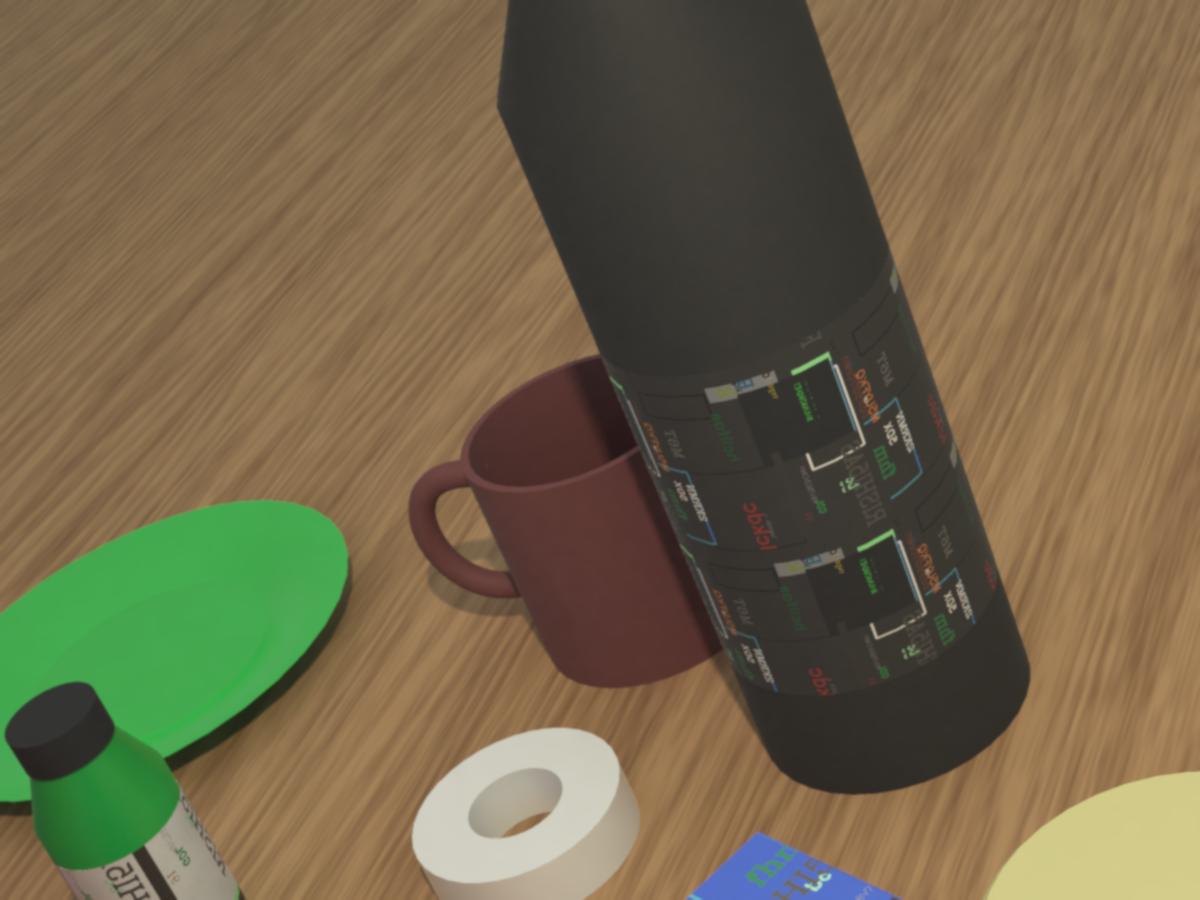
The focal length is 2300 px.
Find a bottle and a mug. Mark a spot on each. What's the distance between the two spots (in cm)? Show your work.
Bottle: pixel (111, 805), depth ~ 69.0 cm
Mug: pixel (574, 531), depth ~ 75.4 cm
Gap across the image ~ 16.0 cm
Depth gap = 75.4 - 69.0 = 6.4 cm
Total distance = sqrt(gap across the image**2 + depth gap**2) = sqrt(16.0**2 + 6.4**2) = 17.2 cm
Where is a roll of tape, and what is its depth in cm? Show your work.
Pixel: (518, 793)
Edges: (418, 814), (639, 814)
Span in pixels = 639 - 418 = 221 px
Physical span ~ 7.2 cm
Distance from the camera = focal length * physical span / span in pixels = 2300 * 7.2 / 221 = 74.9 cm
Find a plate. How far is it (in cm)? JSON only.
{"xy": [174, 621], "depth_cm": 93.1}
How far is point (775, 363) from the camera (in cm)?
61.9
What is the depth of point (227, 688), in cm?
86.7
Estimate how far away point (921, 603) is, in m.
0.67
